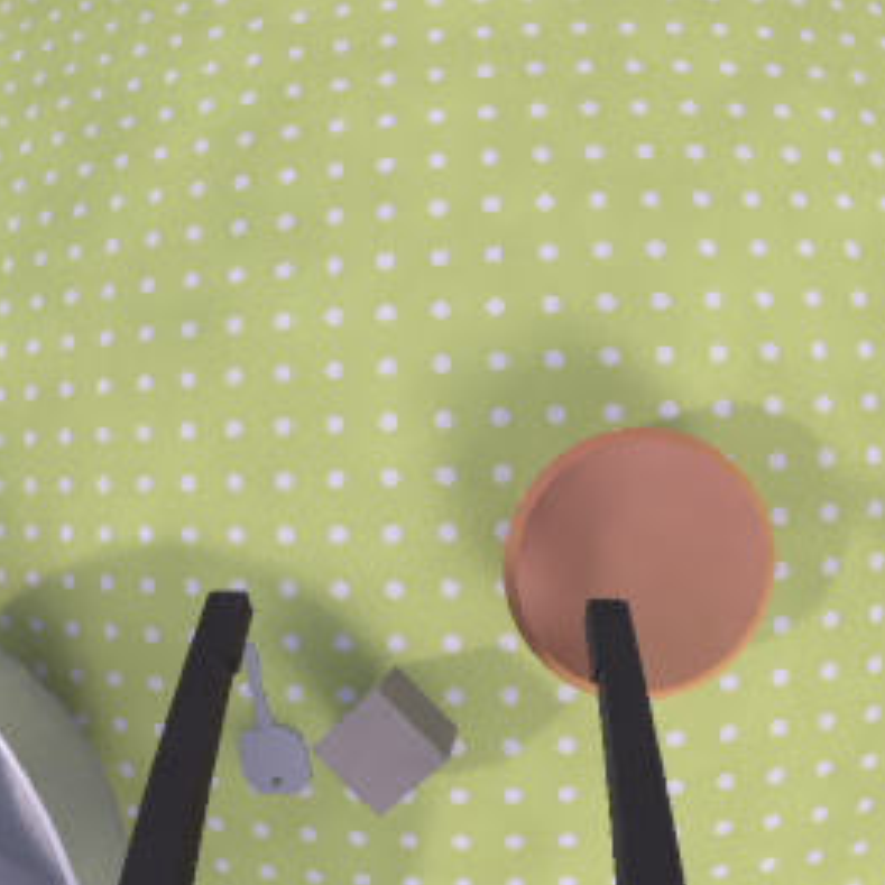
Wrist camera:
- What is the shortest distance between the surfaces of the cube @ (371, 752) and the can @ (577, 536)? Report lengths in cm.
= 4.3
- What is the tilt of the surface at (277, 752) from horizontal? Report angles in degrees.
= 0
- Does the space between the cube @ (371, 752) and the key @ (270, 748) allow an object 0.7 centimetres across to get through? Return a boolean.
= true
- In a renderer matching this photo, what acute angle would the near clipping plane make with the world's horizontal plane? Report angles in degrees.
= 8
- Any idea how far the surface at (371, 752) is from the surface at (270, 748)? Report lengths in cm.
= 5.6
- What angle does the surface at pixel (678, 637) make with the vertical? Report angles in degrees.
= 90
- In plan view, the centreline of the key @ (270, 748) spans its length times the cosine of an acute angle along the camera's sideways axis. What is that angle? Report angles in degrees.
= 81
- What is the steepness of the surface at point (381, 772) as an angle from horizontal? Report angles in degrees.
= 0
